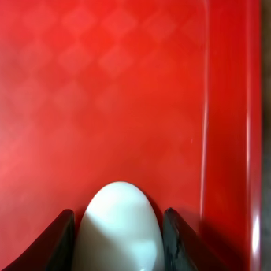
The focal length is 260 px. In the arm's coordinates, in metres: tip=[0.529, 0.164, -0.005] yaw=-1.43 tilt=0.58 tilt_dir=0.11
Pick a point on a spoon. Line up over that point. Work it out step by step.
Spoon: pixel (120, 223)
Spot straight below the gripper: (117, 222)
Offset right in the picture ≈ 0.001 m
Offset up in the picture ≈ 0.001 m
Picture right, in the arm's axes = (cos(yaw), sin(yaw)) = (cos(-1.43), sin(-1.43)) = (0.140, -0.990)
Picture up, in the arm's axes = (-sin(yaw), cos(yaw)) = (0.990, 0.140)
Move = offset right × picture right + offset up × picture up = 0.001 × (0.140, -0.990) + 0.001 × (0.990, 0.140) = (0.001, -0.001) m
Target = tip + move = (0.529, 0.164) + (0.001, -0.001) = (0.530, 0.163) m
Distance to move = √(0.001² + (-0.001)²) = 0.001 m
Lined up before the move (within 0.02 m)? 0.001 < 0.02, so yes
